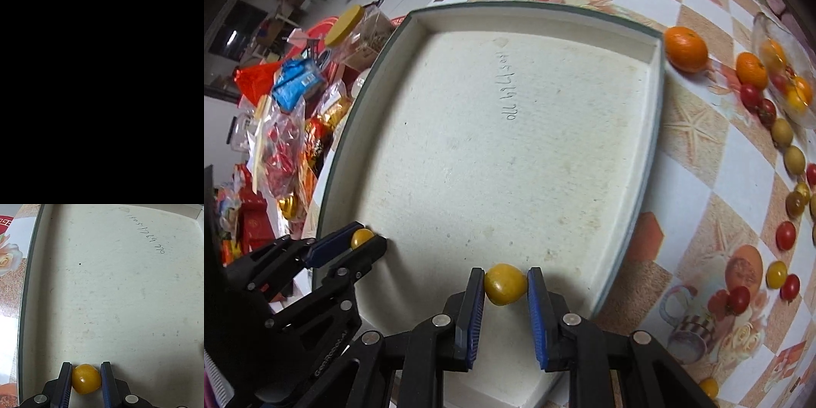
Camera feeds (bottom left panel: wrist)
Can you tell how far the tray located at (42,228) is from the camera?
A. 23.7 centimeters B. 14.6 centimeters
B.

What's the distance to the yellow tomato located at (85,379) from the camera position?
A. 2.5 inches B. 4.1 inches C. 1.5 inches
B.

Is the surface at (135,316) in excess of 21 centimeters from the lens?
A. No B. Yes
A.

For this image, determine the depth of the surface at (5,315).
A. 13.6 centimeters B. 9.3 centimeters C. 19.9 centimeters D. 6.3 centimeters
A.

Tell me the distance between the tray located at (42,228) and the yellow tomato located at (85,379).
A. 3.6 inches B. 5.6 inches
B.

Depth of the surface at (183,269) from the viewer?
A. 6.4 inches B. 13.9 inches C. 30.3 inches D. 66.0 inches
A.

